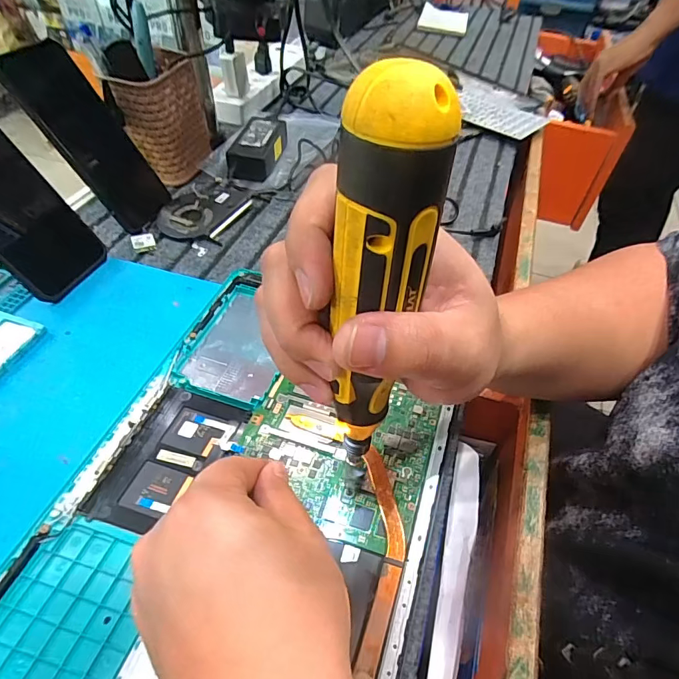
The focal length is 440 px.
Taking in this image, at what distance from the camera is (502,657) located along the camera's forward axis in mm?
227

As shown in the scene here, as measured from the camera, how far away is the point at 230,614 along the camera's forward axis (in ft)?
0.483

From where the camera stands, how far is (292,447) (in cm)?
30.1

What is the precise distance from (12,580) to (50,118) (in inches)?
15.32

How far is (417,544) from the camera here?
255mm

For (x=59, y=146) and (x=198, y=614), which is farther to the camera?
(x=59, y=146)

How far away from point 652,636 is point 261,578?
20.4cm

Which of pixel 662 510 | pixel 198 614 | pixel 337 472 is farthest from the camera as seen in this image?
pixel 337 472

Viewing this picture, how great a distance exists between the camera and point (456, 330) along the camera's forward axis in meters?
0.170

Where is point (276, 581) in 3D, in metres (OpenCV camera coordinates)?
(-0.023, 0.092, 0.156)

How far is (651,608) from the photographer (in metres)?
0.210

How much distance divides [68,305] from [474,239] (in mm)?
407

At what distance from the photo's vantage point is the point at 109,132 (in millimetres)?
479

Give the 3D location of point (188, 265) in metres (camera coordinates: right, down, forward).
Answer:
(-0.146, -0.069, 0.448)

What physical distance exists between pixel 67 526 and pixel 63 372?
133 mm

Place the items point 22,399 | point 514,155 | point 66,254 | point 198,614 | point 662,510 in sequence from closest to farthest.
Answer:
point 198,614 → point 662,510 → point 22,399 → point 66,254 → point 514,155

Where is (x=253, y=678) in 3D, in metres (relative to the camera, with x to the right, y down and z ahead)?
(-0.029, 0.115, 0.137)

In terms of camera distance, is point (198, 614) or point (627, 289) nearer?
point (198, 614)

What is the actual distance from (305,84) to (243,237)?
39.3 centimetres

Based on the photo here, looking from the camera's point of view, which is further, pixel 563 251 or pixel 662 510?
pixel 563 251

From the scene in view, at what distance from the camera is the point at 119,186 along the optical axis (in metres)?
0.472

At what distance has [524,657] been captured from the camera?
22.5cm

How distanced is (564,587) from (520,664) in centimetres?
6.9
